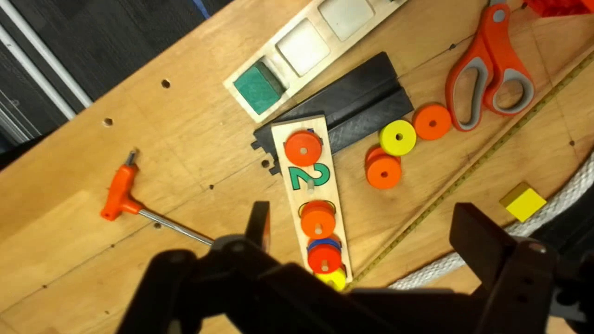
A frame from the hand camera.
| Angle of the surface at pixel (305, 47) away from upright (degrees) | 89 |
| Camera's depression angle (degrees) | 68 |
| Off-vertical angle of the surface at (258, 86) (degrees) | 89 |
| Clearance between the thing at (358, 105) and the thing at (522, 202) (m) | 0.152 |
